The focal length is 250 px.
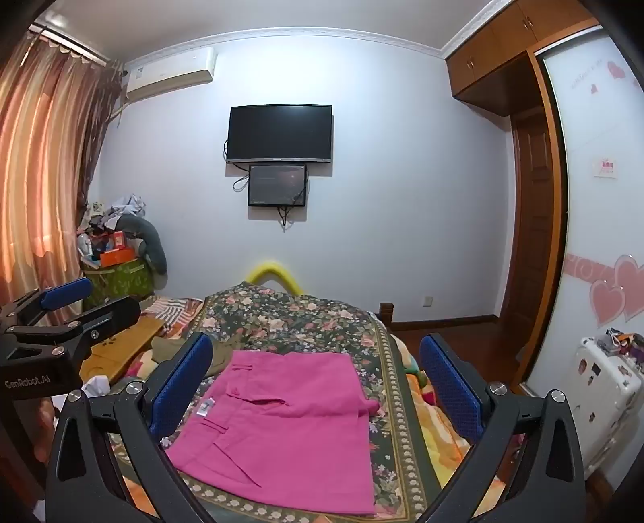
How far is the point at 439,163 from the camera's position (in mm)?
1661

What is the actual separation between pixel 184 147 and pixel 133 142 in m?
0.564

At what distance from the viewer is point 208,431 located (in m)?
0.316

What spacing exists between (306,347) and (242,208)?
4.215ft

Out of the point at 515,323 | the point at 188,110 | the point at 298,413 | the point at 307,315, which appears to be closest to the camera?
the point at 298,413

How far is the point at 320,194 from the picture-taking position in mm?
1683

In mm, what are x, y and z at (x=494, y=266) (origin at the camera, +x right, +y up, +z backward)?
(1682, 9, -1883)

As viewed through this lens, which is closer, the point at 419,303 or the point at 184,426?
the point at 184,426

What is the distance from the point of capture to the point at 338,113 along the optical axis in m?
1.551

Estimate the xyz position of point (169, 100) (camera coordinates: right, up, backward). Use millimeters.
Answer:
(-1208, 1382, -1446)

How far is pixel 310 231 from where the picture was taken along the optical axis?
1.738m

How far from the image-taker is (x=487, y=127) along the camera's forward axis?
1.587 metres

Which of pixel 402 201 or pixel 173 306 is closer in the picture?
pixel 173 306

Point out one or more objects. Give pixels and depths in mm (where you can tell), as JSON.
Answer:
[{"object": "cluttered green bin", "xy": [117, 277], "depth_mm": 1273}, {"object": "olive garment", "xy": [219, 357], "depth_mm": 663}, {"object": "white suitcase", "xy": [607, 394]}, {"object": "TV", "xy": [279, 133], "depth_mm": 1508}]

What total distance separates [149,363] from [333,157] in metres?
1.615

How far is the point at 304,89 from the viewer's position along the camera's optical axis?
149.6 cm

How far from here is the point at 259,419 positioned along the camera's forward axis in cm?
39.5

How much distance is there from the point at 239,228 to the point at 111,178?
136.1 centimetres
